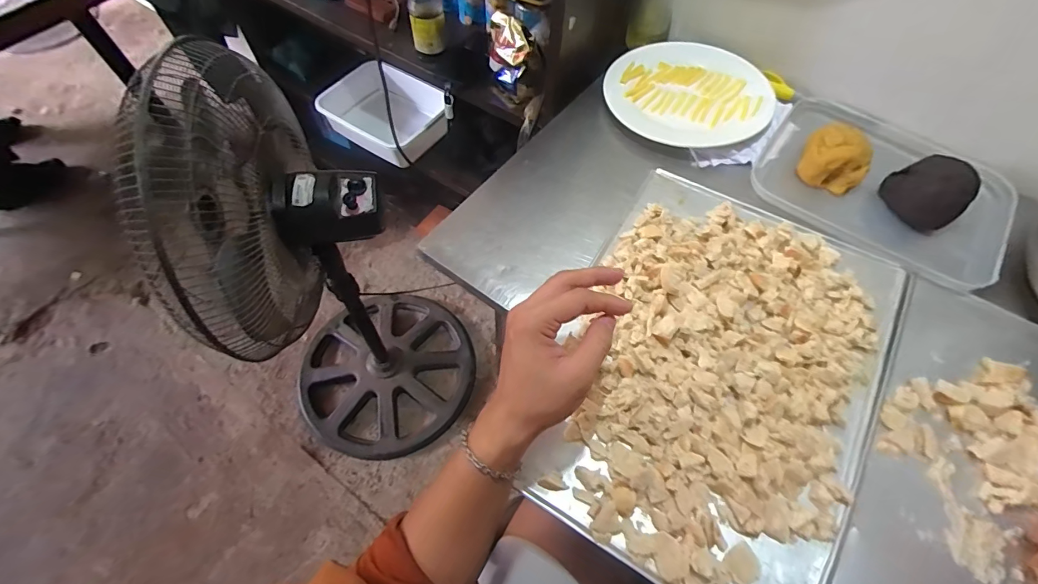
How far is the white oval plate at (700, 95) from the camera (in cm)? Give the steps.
Opposite edges: (602, 87), (776, 101)
Real size ≈ 27.6 cm
Apparent size = sqrt((776 - 602)^2 + (101 - 87)^2) = 175 px
Focal length ≈ 440 px
Distance from the camera = focal length * real size / apparent size = 440 * 27.6 / 175 = 69.4 cm
